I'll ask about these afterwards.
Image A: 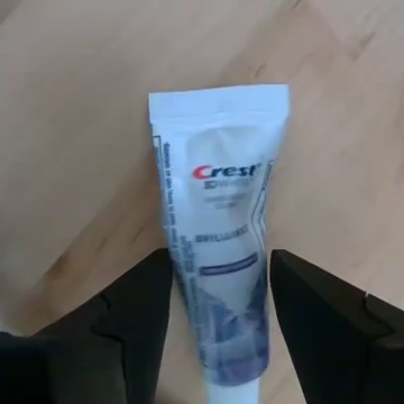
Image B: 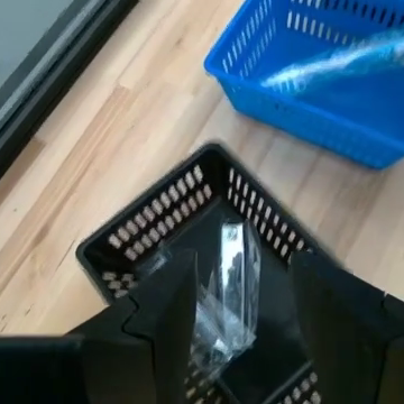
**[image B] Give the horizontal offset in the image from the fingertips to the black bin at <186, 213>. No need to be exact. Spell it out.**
twenty-nine millimetres to the left

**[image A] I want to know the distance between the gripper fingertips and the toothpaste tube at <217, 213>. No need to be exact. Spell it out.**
twenty-one millimetres

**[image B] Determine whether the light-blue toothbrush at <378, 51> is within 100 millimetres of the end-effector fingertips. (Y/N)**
N

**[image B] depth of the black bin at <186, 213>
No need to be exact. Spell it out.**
two hundred fifty-nine millimetres

